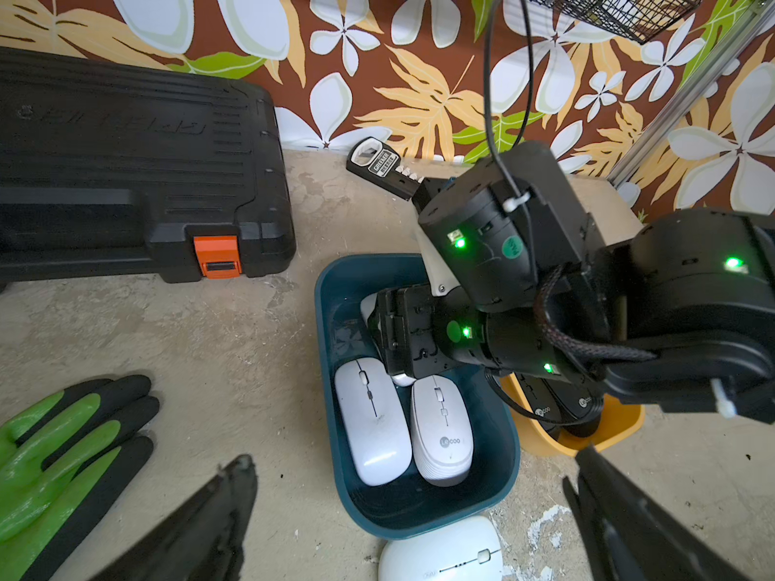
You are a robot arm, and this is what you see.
Imagine arms parked at each side of the frame. Which arm, right or left, would need to stretch more to reach the glove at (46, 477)?
=> right
To drag the yellow bin at (621, 419) toward the middle of the image, which side of it do you hold, right or left?
=> left
